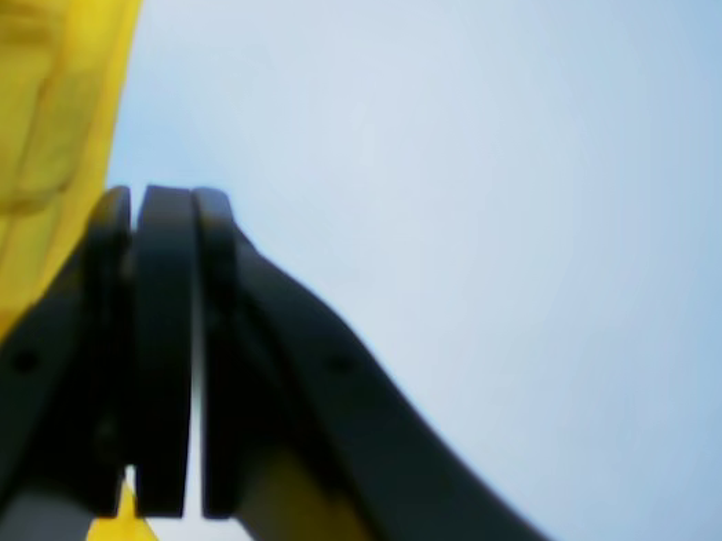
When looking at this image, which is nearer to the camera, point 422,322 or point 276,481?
point 276,481

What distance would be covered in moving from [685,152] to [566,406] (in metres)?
0.082

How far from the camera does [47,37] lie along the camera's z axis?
0.151 m

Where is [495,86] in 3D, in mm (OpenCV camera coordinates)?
(34, -49, 219)

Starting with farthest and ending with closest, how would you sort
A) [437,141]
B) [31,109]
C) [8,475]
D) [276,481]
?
[437,141]
[31,109]
[276,481]
[8,475]

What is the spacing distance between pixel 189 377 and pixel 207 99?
0.114m

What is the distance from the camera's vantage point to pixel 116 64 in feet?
0.548

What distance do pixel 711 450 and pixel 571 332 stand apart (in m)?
0.071

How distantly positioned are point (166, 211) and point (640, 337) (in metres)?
0.189

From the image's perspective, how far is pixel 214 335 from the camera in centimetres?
9.2

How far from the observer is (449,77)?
0.213 meters

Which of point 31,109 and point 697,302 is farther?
point 697,302

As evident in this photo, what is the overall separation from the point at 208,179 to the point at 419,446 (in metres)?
0.127

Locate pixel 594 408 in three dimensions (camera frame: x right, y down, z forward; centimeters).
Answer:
(6.7, 4.2, 24.9)

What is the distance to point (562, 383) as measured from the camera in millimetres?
243

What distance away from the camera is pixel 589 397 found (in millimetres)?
247

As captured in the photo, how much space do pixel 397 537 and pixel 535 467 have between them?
190 millimetres

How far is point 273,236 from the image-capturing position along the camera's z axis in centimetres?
19.6

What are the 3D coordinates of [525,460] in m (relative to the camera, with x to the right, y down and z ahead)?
(0.047, 0.057, 0.241)

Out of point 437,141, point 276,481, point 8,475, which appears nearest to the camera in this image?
point 8,475

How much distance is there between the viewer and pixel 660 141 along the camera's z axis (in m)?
0.246

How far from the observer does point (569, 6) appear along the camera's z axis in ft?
0.744

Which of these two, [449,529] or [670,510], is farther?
[670,510]
